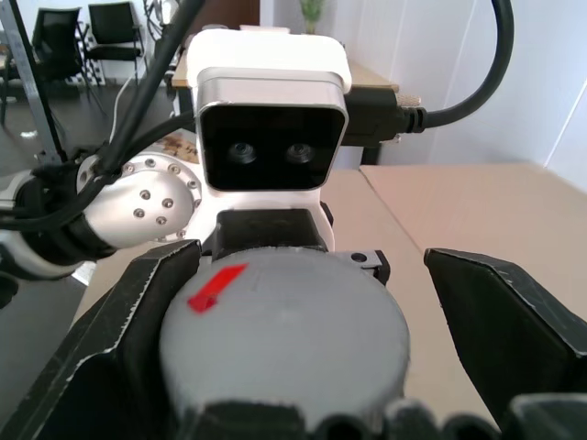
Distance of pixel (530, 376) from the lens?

64 millimeters.

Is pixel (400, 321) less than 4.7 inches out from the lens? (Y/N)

Y.

